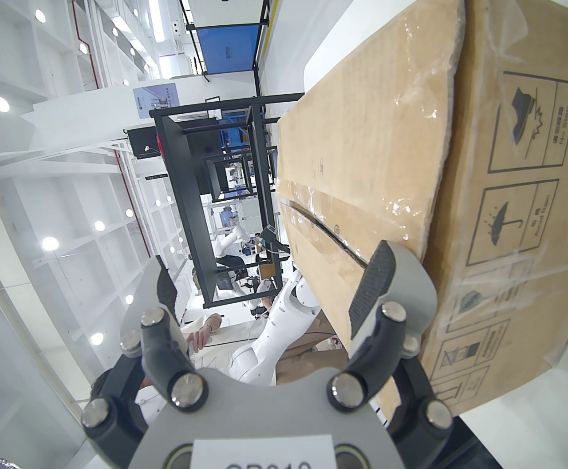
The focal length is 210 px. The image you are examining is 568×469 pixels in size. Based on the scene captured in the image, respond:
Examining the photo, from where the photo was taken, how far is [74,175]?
12.062 ft

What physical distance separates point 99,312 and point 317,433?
491.4 cm

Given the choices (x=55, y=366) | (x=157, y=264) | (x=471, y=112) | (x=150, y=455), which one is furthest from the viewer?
(x=55, y=366)

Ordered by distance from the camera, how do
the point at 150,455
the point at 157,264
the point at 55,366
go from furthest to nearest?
1. the point at 55,366
2. the point at 157,264
3. the point at 150,455

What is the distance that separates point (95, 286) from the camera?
3749mm

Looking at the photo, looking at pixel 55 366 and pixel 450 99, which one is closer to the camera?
pixel 450 99

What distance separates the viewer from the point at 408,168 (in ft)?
0.29

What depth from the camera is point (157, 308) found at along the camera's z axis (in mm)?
82

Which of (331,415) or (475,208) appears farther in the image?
(475,208)

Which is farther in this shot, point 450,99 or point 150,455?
point 450,99

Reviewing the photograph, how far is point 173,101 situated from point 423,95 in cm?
369.9

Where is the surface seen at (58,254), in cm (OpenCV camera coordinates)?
(-339.4, 26.2, 317.5)

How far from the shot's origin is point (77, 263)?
11.458 feet

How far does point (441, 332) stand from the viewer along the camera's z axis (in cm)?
10.3

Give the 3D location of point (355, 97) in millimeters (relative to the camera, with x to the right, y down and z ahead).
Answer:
(44, -80, 119)

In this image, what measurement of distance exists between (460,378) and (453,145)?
13.8 centimetres

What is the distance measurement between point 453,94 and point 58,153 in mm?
4586

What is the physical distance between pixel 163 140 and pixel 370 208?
2.570ft

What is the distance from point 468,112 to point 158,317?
0.13 metres

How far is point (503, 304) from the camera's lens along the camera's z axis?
0.10 metres

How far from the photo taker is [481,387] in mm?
136

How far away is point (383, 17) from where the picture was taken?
27.3 centimetres

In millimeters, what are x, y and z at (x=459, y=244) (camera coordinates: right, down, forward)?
(73, 3, 84)
